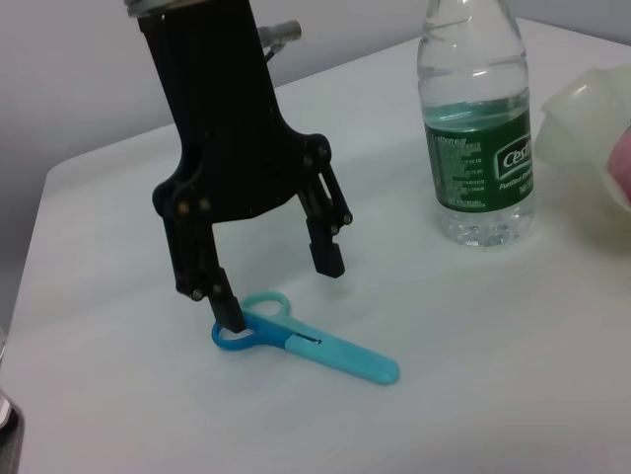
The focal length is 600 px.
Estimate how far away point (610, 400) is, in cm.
26.2
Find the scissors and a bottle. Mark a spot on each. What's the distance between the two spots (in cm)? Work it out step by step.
Scissors: pixel (277, 330), depth ≈ 34.7 cm
Bottle: pixel (474, 94), depth ≈ 31.9 cm
Offset in the image plane ≈ 16.8 cm
Depth offset = 34.7 - 31.9 = 2.8 cm
Distance = √(offset in the image plane² + depth offset²) = √(16.8² + 2.8²) = 17.0 cm
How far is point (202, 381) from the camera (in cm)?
33.5
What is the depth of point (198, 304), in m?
0.40
